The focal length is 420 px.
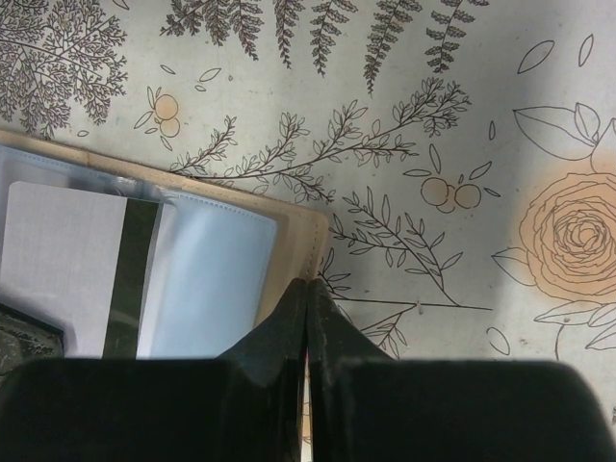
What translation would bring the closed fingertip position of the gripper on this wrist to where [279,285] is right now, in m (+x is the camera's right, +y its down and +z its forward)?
(-0.010, 0.000, 0.006)

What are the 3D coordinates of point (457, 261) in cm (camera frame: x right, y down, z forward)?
(5.0, 1.0, 13.9)

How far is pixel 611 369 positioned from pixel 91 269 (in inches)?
7.44

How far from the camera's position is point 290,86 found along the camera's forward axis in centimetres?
14.7

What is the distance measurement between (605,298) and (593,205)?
1.17 inches

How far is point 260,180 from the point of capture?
154 mm

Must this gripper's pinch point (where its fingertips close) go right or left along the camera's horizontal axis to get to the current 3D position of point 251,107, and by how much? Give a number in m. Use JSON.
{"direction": "left", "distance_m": 0.020}

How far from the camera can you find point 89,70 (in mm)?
168

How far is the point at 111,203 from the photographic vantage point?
0.532ft

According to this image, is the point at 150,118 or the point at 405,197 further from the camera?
the point at 150,118

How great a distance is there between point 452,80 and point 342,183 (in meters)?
0.049

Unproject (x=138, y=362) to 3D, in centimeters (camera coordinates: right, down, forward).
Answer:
(-1.4, 1.1, 3.4)

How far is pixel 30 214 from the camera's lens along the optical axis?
0.552 ft

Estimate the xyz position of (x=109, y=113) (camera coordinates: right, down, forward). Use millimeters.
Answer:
(-80, -48, 168)

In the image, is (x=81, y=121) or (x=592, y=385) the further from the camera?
(x=81, y=121)

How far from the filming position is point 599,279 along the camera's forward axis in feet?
0.422

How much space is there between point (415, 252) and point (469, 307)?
1.01 inches

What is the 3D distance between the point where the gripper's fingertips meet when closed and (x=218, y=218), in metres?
0.043

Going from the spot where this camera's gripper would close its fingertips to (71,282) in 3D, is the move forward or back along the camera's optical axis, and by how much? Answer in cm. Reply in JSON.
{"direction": "forward", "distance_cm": 1.9}

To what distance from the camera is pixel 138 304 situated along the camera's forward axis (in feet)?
0.545

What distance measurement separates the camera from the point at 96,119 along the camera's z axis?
0.170m

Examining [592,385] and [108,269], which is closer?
[592,385]

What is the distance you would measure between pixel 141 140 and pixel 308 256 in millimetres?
81

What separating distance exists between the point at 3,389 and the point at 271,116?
130 millimetres

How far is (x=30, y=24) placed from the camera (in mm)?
173
